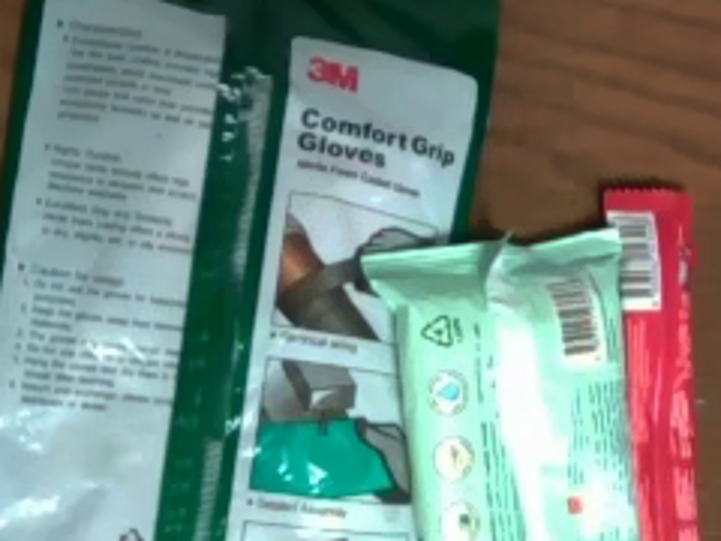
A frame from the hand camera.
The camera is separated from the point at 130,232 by 27.4 cm.
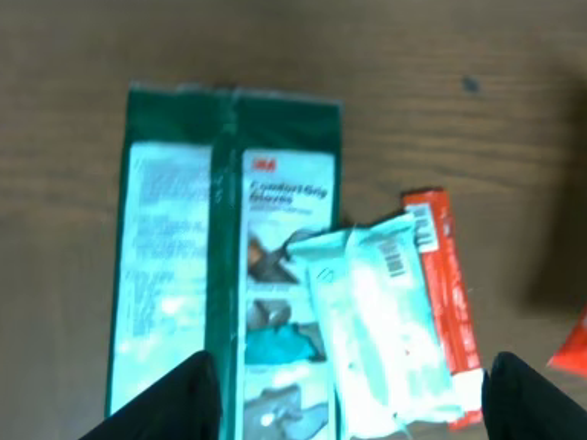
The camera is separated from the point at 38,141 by 32.1 cm.
